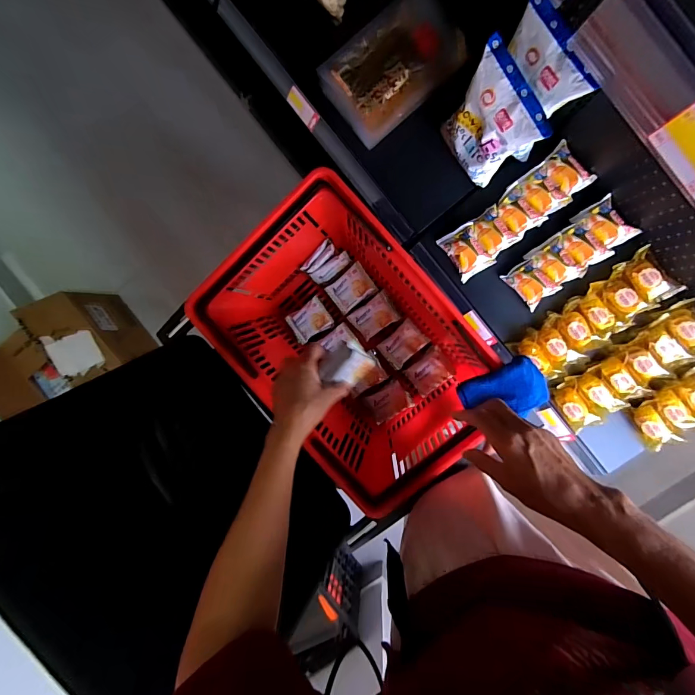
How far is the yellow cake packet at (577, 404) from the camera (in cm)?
83.5
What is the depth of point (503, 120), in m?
0.653
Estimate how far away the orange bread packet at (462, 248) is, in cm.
82.0
